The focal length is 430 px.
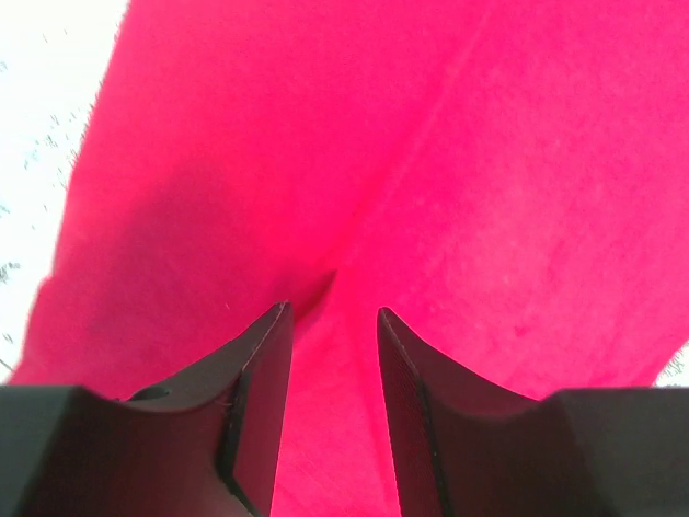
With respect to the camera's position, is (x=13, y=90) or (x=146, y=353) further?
(x=146, y=353)

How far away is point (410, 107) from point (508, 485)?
0.506 ft

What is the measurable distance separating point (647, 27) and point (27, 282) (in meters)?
0.28

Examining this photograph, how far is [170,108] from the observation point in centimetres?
15.0

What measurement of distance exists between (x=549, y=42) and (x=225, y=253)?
0.16 metres

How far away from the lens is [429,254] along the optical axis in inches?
7.95

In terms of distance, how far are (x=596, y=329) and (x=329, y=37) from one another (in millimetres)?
214

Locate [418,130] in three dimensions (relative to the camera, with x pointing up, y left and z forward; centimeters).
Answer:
(5.2, -3.0, 17.7)

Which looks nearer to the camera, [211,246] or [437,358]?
[437,358]

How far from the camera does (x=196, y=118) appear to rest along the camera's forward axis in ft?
0.50

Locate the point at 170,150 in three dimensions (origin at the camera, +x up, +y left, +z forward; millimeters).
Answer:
(39, 64, 155)

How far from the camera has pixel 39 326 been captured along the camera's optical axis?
0.562ft

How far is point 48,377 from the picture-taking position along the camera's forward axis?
178mm

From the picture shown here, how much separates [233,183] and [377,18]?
0.08 m

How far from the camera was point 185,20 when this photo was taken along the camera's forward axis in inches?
5.57

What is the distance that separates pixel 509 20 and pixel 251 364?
16.3 centimetres

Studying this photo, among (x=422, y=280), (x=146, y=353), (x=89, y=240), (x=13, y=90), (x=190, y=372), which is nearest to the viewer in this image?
(x=190, y=372)

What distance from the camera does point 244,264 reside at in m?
0.18

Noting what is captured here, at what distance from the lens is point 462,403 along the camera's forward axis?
68mm

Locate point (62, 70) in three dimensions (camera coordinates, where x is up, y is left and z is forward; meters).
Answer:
(0.063, 0.095, 0.141)

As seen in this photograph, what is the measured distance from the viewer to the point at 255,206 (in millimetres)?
172

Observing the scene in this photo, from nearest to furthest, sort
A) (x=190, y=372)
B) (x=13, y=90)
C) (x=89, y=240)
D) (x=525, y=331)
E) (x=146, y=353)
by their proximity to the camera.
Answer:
1. (x=190, y=372)
2. (x=13, y=90)
3. (x=89, y=240)
4. (x=146, y=353)
5. (x=525, y=331)
